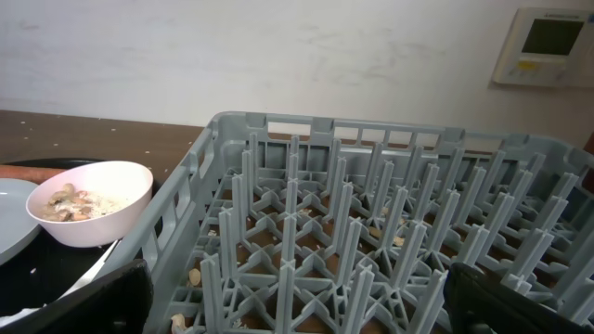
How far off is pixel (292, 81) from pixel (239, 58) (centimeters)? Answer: About 10.8 centimeters.
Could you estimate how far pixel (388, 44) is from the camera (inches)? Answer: About 21.2 inches.
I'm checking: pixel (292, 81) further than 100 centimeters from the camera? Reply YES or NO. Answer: NO.
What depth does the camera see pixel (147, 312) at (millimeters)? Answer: About 92 millimeters.
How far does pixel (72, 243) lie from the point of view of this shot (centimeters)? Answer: About 30.2 centimeters.
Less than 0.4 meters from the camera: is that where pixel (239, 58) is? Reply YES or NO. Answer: NO.
